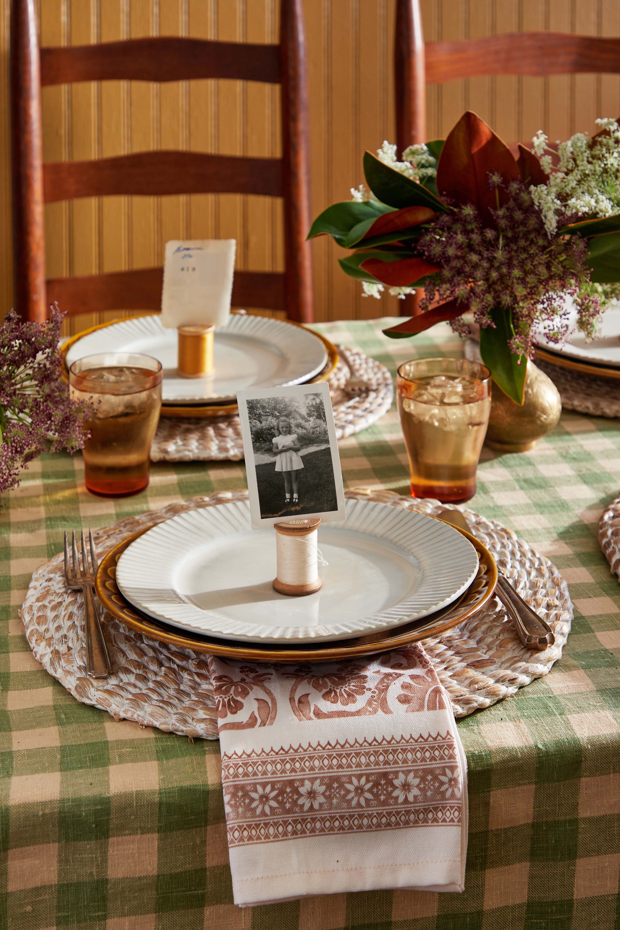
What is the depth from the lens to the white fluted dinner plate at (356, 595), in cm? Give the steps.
Edge pixels: (115, 571), (477, 571)
True size across the line of sight ≈ 26.2 cm
Size in pixels = 477 - 115 = 362 px
Focal length ≈ 2180 px
Distance = focal length × true size / size in pixels = 2180 × 26.2 / 362 = 157.8 cm
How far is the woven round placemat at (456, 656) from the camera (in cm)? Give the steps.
Edge pixels: (27, 639), (568, 587)
True size across the line of sight ≈ 38.1 cm
Size in pixels = √((568 - 27)² + (639 - 587)²) = 543 px
Distance = focal length × true size / size in pixels = 2180 × 38.1 / 543 = 153.0 cm
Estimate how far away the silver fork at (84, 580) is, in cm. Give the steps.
Edge pixels: (74, 531), (93, 677)
True size across the line of sight ≈ 10.6 cm
Size in pixels = √((93 - 74)² + (677 - 531)²) = 147 px
Distance = focal length × true size / size in pixels = 2180 × 10.6 / 147 = 157.2 cm
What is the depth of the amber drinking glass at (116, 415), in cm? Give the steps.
Edge pixels: (116, 352), (116, 495)
True size across the line of sight ≈ 11.9 cm
Size in pixels = 495 - 352 = 143 px
Distance = focal length × true size / size in pixels = 2180 × 11.9 / 143 = 181.4 cm
